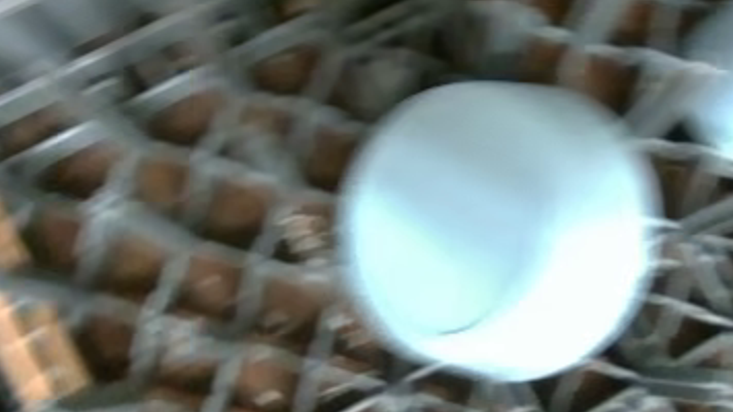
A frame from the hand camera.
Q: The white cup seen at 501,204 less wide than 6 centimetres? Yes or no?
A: no
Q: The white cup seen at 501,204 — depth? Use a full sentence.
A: The distance from the camera to the white cup seen at 501,204 is 21.8 centimetres.
